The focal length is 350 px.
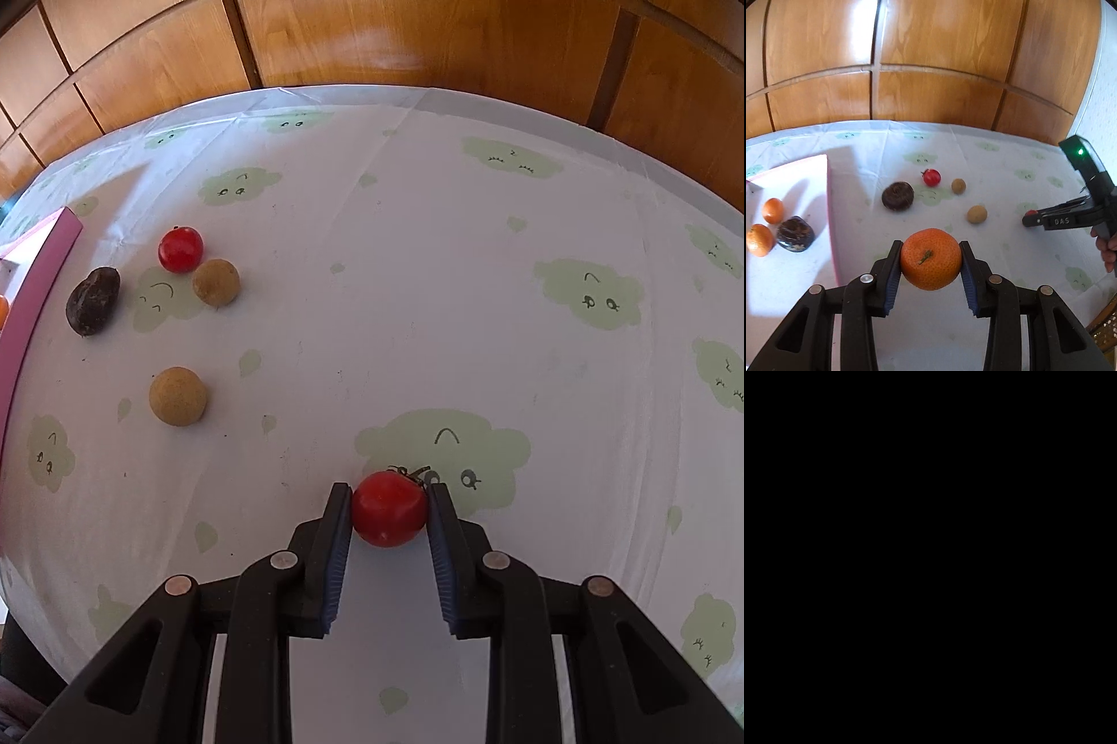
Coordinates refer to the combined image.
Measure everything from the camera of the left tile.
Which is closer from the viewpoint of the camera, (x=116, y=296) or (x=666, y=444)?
(x=666, y=444)

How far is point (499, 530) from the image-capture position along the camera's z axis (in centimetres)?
11.6

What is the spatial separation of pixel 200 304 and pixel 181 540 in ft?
0.39

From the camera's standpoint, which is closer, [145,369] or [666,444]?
[666,444]

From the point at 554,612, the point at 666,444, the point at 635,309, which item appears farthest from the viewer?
the point at 635,309

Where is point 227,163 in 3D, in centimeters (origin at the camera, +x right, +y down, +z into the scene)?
(-11.3, -16.5, 22.4)

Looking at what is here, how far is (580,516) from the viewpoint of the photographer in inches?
4.47

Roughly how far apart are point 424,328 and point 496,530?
89mm

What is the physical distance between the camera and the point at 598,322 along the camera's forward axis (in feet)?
0.48

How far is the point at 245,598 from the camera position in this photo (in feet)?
0.20

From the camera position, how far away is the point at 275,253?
177mm

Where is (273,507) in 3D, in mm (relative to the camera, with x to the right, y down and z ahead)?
(-39, 52, 126)

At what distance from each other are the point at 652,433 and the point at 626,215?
15.0 centimetres

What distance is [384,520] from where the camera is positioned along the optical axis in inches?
4.12

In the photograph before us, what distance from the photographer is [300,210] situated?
0.19 metres

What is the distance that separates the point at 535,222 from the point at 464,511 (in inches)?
6.24

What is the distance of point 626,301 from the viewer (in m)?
0.15
